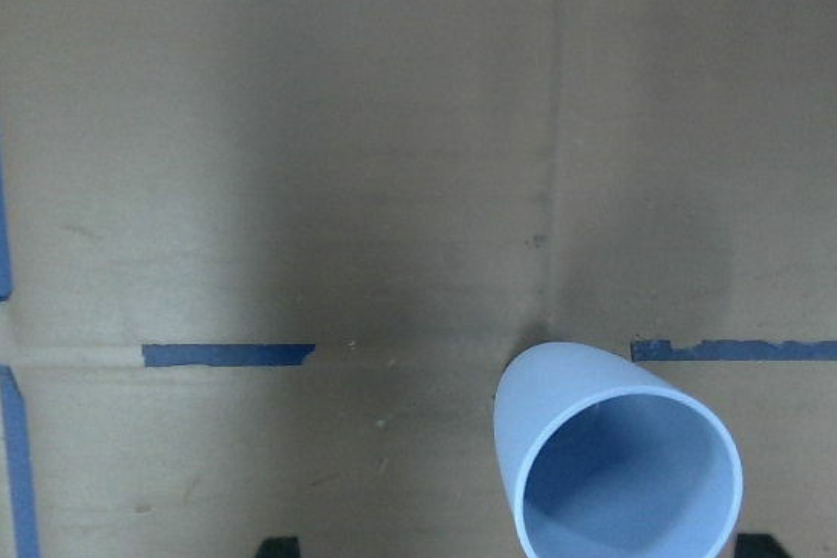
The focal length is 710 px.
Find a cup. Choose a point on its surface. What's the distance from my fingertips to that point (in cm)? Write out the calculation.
Where the fingertips would meet: pixel (520, 542), depth: about 16.0 cm
Cup: pixel (620, 468), depth: about 31.1 cm
Forward = object depth - fingertip depth = 31.1 - 16.0 = 15.1 cm
Right of the fingertips: about 5.5 cm
Down from the fingertips: about 2.2 cm
Straight-line distance = sqrt(forward^2 + right^2 + down^2) = sqrt(15.1^2 + 5.5^2 + 2.2^2) = 16.2 cm
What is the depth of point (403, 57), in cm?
29.9
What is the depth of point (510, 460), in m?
0.250
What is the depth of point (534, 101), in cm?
30.9
